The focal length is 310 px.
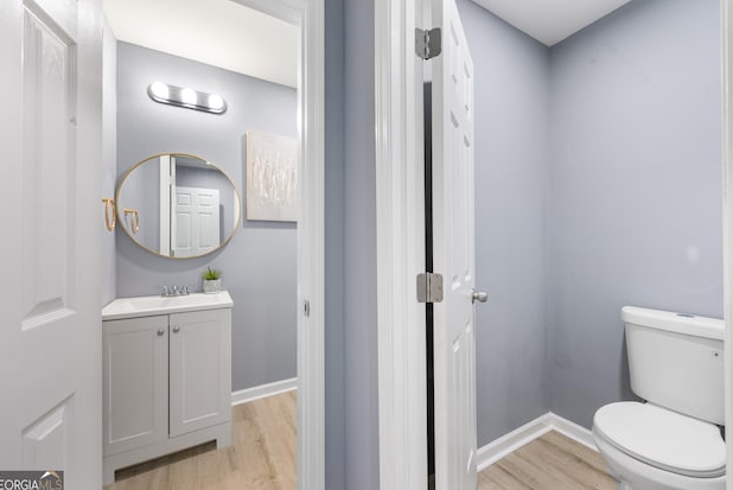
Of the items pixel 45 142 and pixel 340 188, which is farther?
pixel 340 188

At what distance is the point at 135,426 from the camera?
170 centimetres

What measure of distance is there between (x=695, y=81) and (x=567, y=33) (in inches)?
30.1

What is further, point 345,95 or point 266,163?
point 266,163

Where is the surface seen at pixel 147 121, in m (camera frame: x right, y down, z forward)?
(-1.51, -0.85, 2.16)

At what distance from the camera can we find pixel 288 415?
90.5 inches

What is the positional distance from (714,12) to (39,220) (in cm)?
254

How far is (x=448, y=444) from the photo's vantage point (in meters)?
0.94

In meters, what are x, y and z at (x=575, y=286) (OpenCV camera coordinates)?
(1.29, 0.25, 1.92)

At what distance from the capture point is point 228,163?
2.45m

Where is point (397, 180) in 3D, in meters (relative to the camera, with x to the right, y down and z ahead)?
(0.09, -0.18, 0.90)

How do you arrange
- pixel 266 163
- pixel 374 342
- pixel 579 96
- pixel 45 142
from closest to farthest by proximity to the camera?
pixel 45 142 → pixel 374 342 → pixel 579 96 → pixel 266 163

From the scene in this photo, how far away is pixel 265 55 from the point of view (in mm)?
2242

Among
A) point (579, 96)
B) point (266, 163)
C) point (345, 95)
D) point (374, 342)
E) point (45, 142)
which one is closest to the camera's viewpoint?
point (45, 142)

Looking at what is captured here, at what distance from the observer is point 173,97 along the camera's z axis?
7.26 ft

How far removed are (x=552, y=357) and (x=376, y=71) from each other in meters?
2.04

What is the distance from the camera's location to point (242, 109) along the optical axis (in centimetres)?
250

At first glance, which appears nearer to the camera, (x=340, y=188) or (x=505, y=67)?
(x=340, y=188)

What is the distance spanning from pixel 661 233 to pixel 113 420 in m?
2.99

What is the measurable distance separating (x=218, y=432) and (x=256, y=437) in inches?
9.9

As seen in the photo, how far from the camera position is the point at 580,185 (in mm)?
1899

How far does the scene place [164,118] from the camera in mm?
2210

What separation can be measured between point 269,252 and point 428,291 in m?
2.00
